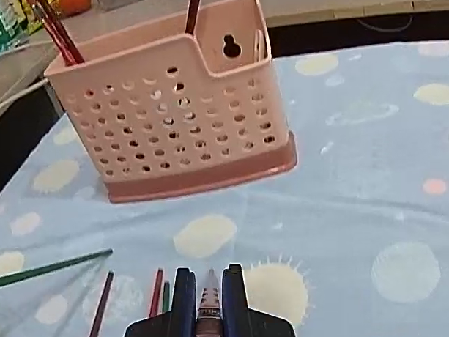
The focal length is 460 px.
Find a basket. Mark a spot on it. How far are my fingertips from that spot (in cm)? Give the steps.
Where the fingertips would meet: pixel (214, 295), depth ≈ 12.9 cm
Basket: pixel (172, 113), depth ≈ 37.0 cm
Ahead = object depth − fingertip depth = 37.0 − 12.9 = 24.1 cm
Right of the fingertips ≈ -3.2 cm
Down from the fingertips ≈ -8.4 cm
Total distance = √(ahead² + right² + down²) = √(24.1² + (-3.2)² + (-8.4)²) = 25.7 cm
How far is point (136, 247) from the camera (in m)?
0.378
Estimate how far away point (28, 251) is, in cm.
41.6
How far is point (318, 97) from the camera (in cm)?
47.7
